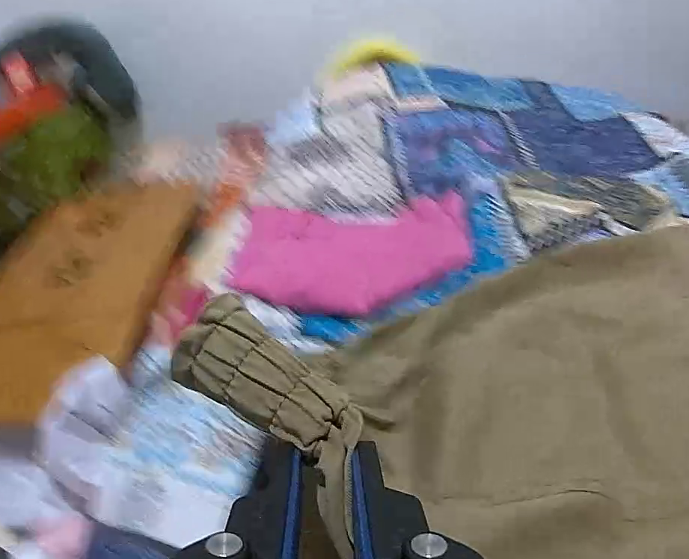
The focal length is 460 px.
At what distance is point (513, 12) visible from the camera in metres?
1.296

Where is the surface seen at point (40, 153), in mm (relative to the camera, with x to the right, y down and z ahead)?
(-874, -399, 1100)

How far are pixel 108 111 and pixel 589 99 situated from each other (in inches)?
56.52

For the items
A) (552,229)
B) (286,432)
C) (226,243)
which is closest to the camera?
(286,432)

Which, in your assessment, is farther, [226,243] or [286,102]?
[286,102]

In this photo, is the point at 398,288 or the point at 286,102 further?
the point at 286,102

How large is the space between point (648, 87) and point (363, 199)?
1.566 metres

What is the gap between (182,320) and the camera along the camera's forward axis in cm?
40.0

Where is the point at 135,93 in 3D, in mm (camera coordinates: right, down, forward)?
(-713, -670, 1402)

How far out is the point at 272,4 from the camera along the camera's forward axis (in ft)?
4.242

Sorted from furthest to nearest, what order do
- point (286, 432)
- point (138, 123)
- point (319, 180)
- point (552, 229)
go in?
1. point (138, 123)
2. point (319, 180)
3. point (552, 229)
4. point (286, 432)

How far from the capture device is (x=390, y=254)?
45.4 centimetres

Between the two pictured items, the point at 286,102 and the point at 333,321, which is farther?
the point at 286,102

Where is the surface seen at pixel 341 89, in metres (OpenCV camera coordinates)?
(-0.003, -0.336, 0.763)

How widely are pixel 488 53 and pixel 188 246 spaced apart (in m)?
1.262

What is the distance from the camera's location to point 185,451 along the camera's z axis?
26.9 cm

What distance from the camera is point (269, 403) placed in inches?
4.91

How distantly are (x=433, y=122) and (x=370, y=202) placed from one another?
19.1 centimetres

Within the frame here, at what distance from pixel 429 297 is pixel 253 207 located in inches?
11.19

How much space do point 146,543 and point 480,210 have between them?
40.2 cm

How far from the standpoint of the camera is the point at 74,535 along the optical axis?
0.243 meters

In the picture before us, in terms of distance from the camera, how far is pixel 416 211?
504 mm

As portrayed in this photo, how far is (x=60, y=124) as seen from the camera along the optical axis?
1168mm
